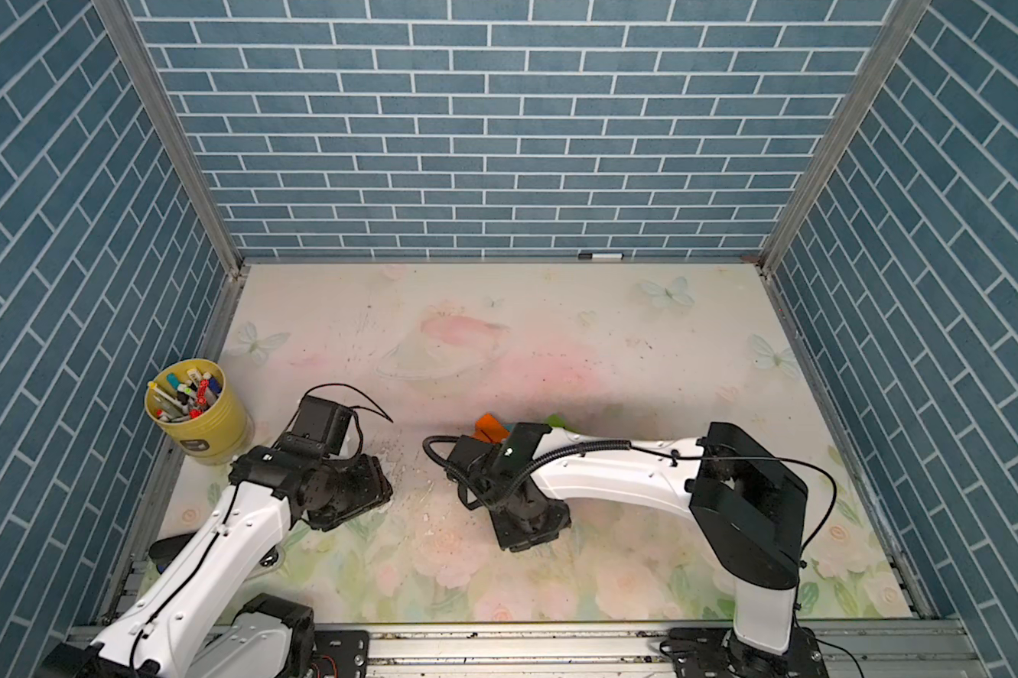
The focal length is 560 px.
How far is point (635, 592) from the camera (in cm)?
81.5
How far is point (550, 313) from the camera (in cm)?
115.2
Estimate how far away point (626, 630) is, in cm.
78.7
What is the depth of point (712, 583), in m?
0.822
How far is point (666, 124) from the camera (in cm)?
102.0
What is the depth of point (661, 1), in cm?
85.7
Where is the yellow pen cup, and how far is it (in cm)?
(193, 402), 90.0 cm
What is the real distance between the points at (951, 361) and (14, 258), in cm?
123.5
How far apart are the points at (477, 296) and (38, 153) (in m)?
0.744
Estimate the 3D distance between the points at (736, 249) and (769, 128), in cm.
30.5
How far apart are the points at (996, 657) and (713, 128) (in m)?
0.870
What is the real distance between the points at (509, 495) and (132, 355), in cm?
68.3
